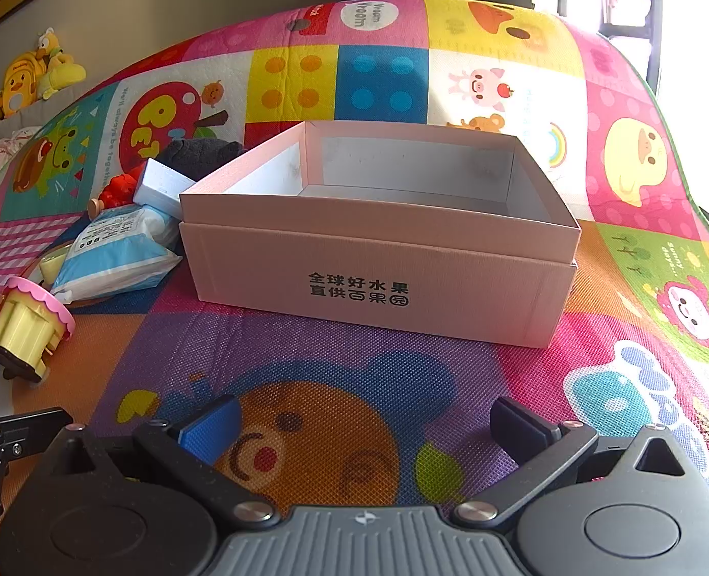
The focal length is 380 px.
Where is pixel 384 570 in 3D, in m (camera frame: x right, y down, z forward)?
(0.004, 0.039, 0.042)

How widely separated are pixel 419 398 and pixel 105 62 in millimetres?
1505

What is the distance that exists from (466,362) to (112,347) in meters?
0.190

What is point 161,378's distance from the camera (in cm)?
16.4

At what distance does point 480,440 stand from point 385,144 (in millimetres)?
274

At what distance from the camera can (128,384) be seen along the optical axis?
160 mm

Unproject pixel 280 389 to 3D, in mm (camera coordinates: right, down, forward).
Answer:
(-33, 44, 161)

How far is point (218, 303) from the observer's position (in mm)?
211

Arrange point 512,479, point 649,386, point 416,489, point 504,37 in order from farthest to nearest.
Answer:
point 504,37 → point 649,386 → point 416,489 → point 512,479

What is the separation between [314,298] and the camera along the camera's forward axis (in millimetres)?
190

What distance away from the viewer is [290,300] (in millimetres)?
195

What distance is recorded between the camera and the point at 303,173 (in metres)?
0.340

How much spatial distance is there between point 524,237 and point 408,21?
0.364 meters

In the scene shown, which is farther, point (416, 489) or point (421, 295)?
point (421, 295)

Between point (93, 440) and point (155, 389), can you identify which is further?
point (155, 389)

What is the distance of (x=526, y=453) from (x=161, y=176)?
271 mm

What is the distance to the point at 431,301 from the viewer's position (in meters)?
0.175

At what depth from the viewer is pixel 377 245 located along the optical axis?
16.6cm

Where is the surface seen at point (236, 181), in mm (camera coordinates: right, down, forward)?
(-70, -64, 213)

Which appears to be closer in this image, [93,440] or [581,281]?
[93,440]

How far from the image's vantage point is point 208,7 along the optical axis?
926 mm

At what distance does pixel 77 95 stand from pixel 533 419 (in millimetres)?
1383

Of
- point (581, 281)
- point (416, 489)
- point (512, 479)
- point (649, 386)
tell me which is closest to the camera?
point (512, 479)
